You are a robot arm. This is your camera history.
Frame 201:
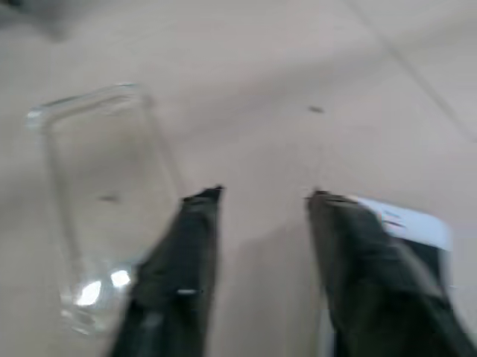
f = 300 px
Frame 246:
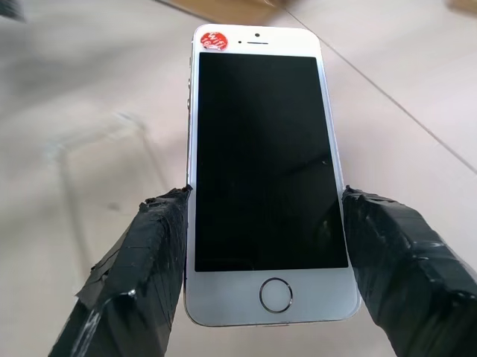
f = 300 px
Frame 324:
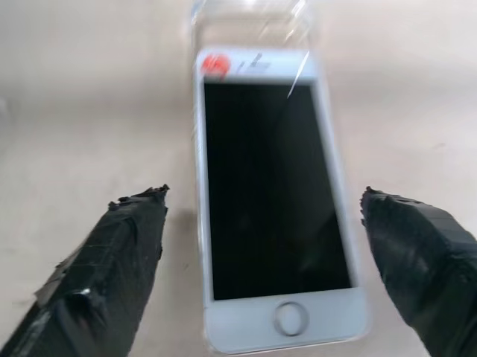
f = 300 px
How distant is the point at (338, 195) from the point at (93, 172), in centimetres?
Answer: approx 10.2 cm
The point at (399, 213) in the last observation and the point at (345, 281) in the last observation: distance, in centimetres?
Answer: Somewhere around 4.5 cm.
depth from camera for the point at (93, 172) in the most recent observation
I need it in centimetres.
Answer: Looks like 12.1 cm.
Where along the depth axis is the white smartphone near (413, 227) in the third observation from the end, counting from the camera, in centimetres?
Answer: 13.7 cm or so.
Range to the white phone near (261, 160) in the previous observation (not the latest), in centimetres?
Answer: About 10.8 cm.
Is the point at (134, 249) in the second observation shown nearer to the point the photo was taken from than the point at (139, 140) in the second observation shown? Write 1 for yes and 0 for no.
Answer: 1
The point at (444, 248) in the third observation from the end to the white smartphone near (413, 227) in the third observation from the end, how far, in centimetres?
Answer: That's roughly 1.7 cm.
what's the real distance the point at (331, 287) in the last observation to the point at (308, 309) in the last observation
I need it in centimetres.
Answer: Somewhere around 1.2 cm.
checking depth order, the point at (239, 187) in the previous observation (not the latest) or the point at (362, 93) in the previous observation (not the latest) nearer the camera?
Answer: the point at (239, 187) in the previous observation (not the latest)
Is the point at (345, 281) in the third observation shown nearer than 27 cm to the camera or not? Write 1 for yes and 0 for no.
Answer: 1
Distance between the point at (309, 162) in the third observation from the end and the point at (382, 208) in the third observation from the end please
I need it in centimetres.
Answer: Close to 4.2 cm.
